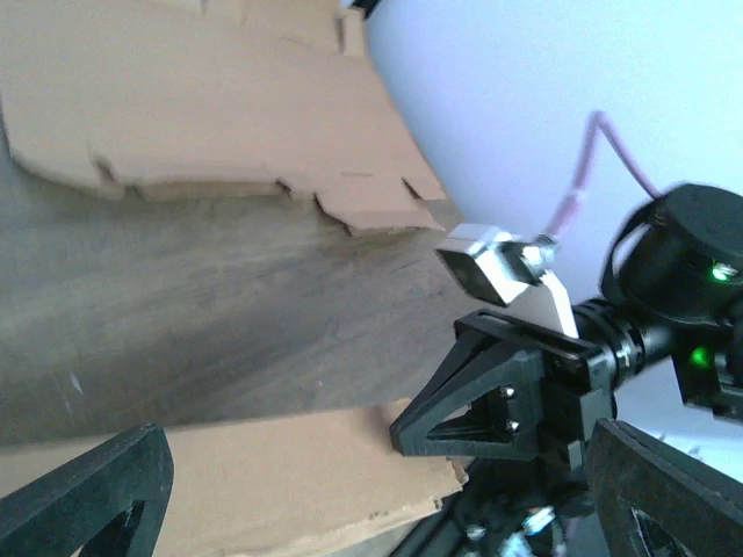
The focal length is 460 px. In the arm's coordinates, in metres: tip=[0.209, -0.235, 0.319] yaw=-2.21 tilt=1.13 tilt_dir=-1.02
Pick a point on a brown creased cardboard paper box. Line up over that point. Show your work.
Brown creased cardboard paper box: pixel (310, 484)
Where the gripper would land: (189, 504)
Gap right in the image ≈ 0.052 m
Gap up in the image ≈ 0.012 m
Image right, in the arm's axes = (cos(yaw), sin(yaw)) = (cos(-2.21), sin(-2.21)) = (-0.597, -0.803)
Image up, in the arm's axes = (-sin(yaw), cos(yaw)) = (0.803, -0.597)
Move = gap right × image right + gap up × image up = 0.052 × (-0.597, -0.803) + 0.012 × (0.803, -0.597) = (-0.021, -0.049) m
Goal = tip + move = (0.209, -0.235) + (-0.021, -0.049) = (0.188, -0.284) m
Distance to move = √((-0.021)² + (-0.049)²) = 0.053 m
Lined up to begin with (within 0.02 m)? 0.053 ≥ 0.02, so no
